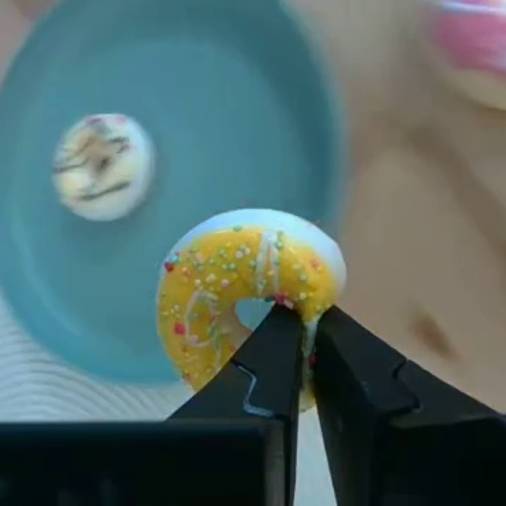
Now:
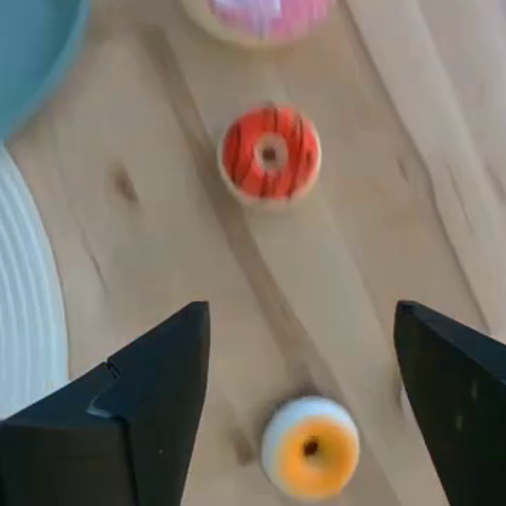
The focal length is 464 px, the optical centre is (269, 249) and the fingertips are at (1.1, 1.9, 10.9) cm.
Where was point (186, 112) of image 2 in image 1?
[492, 221]
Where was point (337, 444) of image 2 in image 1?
out of view
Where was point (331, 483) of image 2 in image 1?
out of view
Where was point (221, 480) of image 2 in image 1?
out of view
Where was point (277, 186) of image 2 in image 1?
out of view
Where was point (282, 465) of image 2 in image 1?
out of view
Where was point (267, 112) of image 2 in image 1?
out of view
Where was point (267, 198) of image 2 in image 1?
out of view
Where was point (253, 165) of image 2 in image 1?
out of view
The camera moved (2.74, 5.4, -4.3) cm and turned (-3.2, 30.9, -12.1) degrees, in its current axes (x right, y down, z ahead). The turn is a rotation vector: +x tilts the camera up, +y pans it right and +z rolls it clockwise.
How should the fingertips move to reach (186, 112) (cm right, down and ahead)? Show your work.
Match in image 1: (492, 221)
Lens distortion: small
With the camera's turn undone = (492, 221) rotated by (3.2, -30.9, 12.1) degrees = (232, 216)
Disparity in y = 216 - 112 = 104 px
Pixels from centre = 216 - 249 = -33 px
Depth = (focal length · move down - pixels from centre · move ahead) / disparity = (464 · 5.4 - (-33) · (-4.3)) / 104 = (2505.6 - 141.9) / 104 = 2363.7 / 104 = 22.7 cm
Right of the camera = (x - centre x) · depth / focal length = (186 - 269) · 22.7 / 464 = -4.1 cm
Down from the camera = (y - centre y) · depth / focal length = (112 - 249) · 22.7 / 464 = -6.7 cm
Offset = (right, down, depth) - fingertips = (-4.1, -6.7, 22.7) - (1.1, 1.9, 10.9) = (-5.2, -8.6, 11.8) cm
Between the fingers? no
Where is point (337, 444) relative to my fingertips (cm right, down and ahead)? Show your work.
Match in image 1: out of view, so can't triangulate
Estimated depth ≈ 22.9 cm
Right of the camera = (x - centre x) · depth / focal length = (337 - 269) · 22.9 / 464 = 3.4 cm
Down from the camera = (y - centre y) · depth / focal length = (444 - 249) · 22.9 / 464 = 9.6 cm
Offset = (right, down, depth) - fingertips = (3.4, 9.6, 22.9) - (1.1, 1.9, 10.9) = (2.3, 7.7, 12.0) cm
Between the fingers? no
